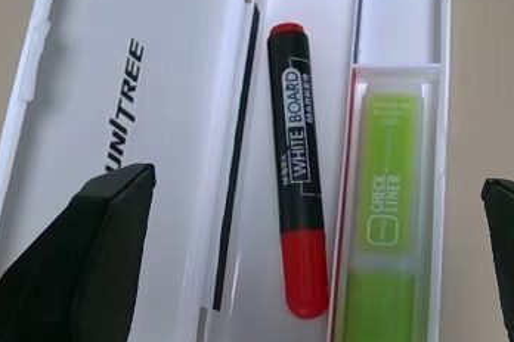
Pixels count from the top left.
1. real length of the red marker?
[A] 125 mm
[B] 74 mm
A
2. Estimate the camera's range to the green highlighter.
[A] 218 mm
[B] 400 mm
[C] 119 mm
A
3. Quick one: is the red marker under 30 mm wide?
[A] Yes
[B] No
A
